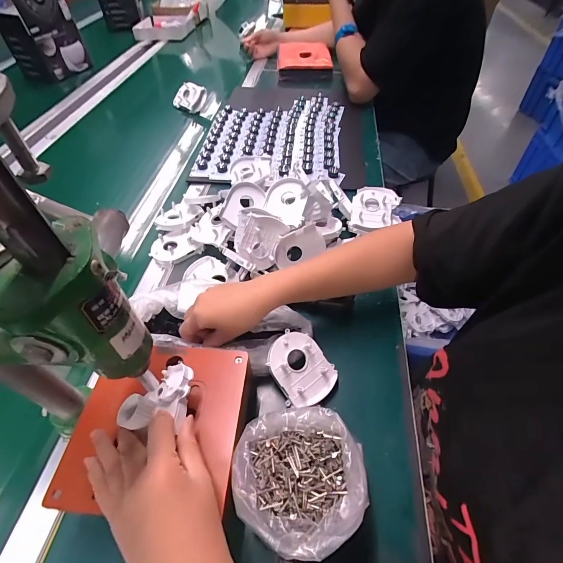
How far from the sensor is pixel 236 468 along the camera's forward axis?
11.19 inches

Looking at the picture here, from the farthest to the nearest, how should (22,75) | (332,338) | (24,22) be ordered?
(22,75) → (24,22) → (332,338)

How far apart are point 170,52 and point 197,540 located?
1652 mm

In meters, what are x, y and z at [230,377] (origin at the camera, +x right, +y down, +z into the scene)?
(-0.053, 0.099, 0.340)

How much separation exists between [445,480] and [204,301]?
280 millimetres

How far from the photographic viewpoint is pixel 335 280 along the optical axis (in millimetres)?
401

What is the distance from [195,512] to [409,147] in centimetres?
101.9

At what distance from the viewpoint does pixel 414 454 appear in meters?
0.350

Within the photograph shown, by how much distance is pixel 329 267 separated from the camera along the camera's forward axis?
15.34 inches

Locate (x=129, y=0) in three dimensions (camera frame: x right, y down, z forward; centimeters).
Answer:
(-58.7, -108.3, 126.9)

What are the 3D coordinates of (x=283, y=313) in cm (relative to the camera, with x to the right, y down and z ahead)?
(0.3, 4.2, 42.5)

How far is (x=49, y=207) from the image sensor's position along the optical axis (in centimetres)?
24.1

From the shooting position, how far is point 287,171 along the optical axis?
657 mm

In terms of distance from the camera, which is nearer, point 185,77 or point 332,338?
point 332,338

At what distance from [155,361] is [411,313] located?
0.699m

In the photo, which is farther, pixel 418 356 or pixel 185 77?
pixel 185 77

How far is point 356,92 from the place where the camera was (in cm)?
84.0

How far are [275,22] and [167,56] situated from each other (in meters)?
0.472

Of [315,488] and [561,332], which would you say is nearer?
[561,332]

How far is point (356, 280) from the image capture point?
1.324 ft

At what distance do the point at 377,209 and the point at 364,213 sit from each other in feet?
0.106

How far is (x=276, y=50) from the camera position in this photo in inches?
42.90

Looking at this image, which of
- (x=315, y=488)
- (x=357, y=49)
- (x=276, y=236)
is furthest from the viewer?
(x=357, y=49)
